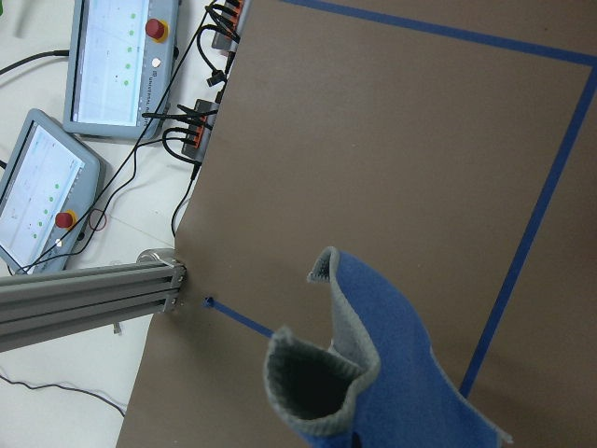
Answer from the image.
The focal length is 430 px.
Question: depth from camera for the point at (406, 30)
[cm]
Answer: 47.7

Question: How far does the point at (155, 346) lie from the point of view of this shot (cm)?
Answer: 61.2

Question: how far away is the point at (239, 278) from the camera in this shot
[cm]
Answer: 55.9

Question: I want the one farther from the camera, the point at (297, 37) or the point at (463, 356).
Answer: point at (297, 37)

